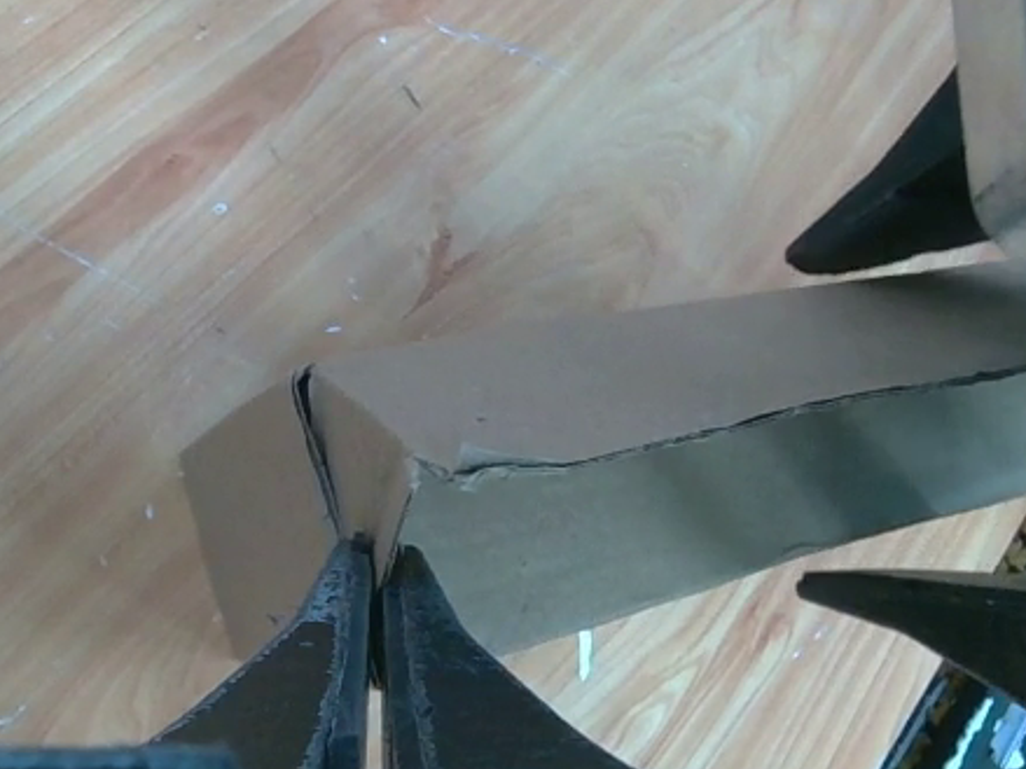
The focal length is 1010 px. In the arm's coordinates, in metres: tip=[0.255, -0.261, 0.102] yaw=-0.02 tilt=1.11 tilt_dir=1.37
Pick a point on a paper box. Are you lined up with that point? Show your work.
Paper box: at (772, 452)
Spot straight below the gripper: (235, 588)
Error right in the image: about 0.074 m
Error up in the image: about 0.021 m
Image right, in the arm's axes = (cos(yaw), sin(yaw)) = (cos(-0.02), sin(-0.02)) = (1.000, -0.020)
Image up, in the arm's axes = (-sin(yaw), cos(yaw)) = (0.020, 1.000)
Move = error right * image right + error up * image up = 0.074 * (1.000, -0.020) + 0.021 * (0.020, 1.000) = (0.074, 0.020) m
Goal = tip + move = (0.255, -0.261) + (0.074, 0.020) = (0.329, -0.241) m
Length of the move = sqrt(0.074^2 + 0.020^2) = 0.077 m
Lined up (within 0.02 m)? 0.077 >= 0.02, so no
